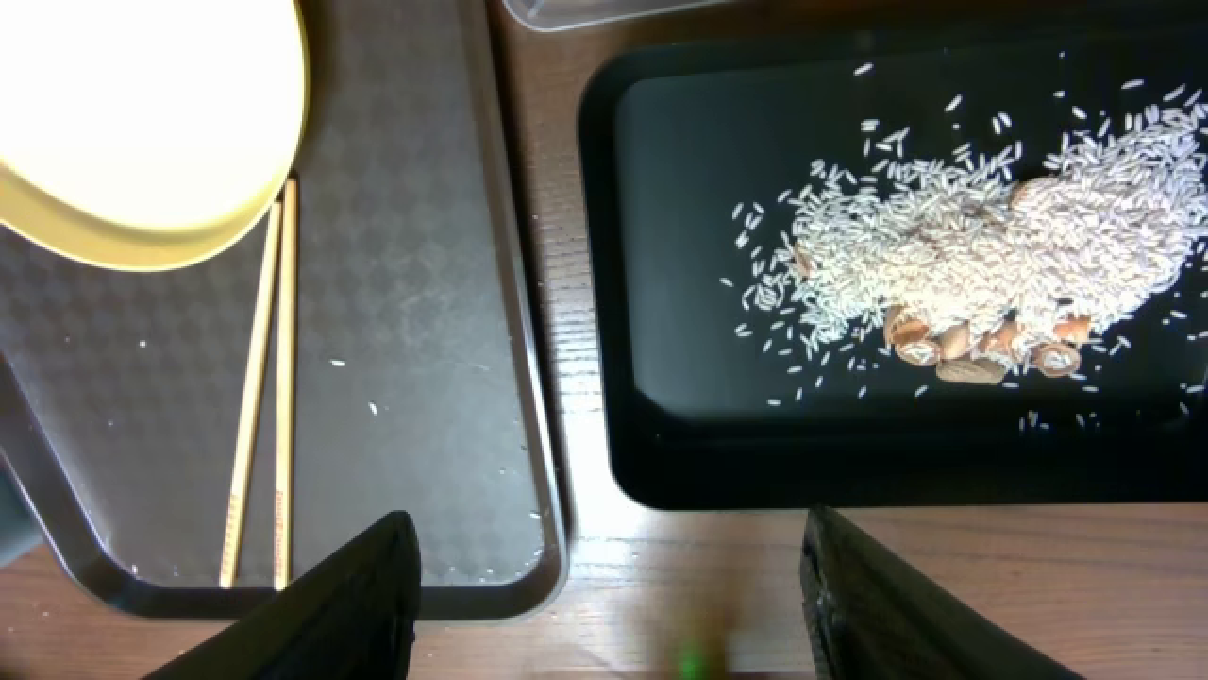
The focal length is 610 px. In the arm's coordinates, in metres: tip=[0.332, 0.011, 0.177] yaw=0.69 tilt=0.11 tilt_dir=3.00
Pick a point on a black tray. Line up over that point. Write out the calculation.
Black tray: pixel (710, 119)
Where the gripper would land: (633, 273)
Gap right in the picture ~ 0.029 m
Gap up in the picture ~ 0.064 m
Picture right, in the arm's axes = (cos(yaw), sin(yaw)) = (cos(0.69), sin(0.69)) = (0.771, 0.637)
Picture up, in the arm's axes = (-sin(yaw), cos(yaw)) = (-0.637, 0.771)
Move = gap right * picture right + gap up * picture up = 0.029 * (0.771, 0.637) + 0.064 * (-0.637, 0.771) = (-0.018, 0.068) m
New position = tip + move = (0.332, 0.011) + (-0.018, 0.068) = (0.314, 0.079) m
Distance to move = sqrt((-0.018)**2 + 0.068**2) = 0.070 m
Lined up before the move (within 0.02 m)? 0.070 >= 0.02, so no
